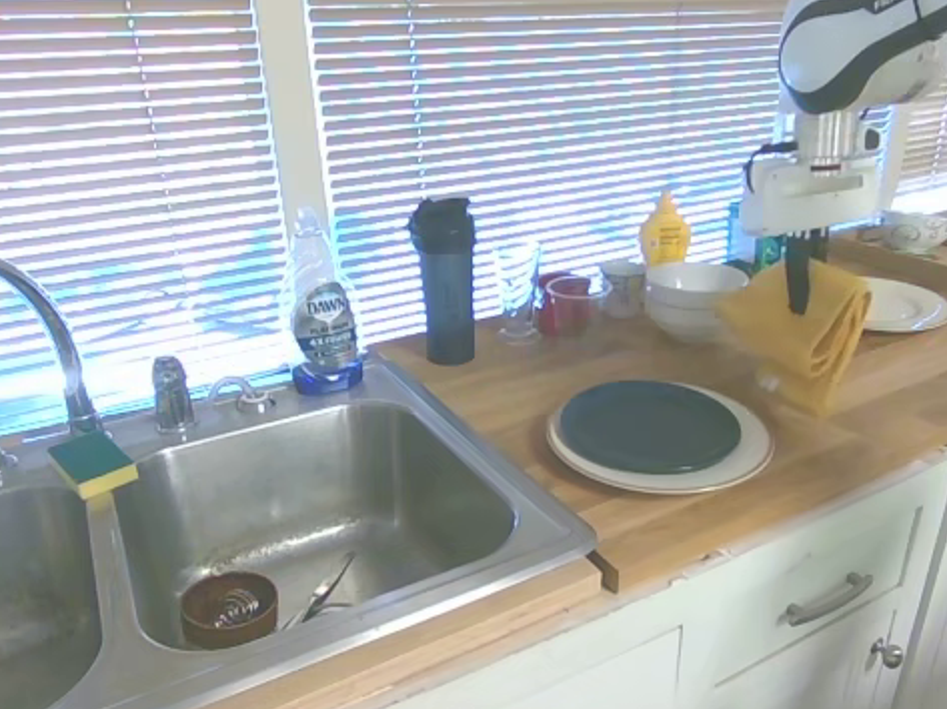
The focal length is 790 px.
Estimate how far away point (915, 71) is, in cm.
74.8
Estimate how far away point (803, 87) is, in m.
0.741
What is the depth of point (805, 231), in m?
0.903
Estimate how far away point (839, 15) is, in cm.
70.4
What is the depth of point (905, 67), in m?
0.739
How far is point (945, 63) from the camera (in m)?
0.762
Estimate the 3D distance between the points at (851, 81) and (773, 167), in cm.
14.1
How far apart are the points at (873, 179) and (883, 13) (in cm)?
28.6
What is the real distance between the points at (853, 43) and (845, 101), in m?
0.054
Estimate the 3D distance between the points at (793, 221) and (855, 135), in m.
0.110
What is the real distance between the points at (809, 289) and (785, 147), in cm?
16.9
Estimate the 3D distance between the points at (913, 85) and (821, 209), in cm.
16.6
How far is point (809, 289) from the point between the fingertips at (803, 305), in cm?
2.5
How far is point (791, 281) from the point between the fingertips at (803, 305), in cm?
3.4
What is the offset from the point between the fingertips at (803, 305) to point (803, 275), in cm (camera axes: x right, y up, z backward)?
-1.1, 3.2, 2.8
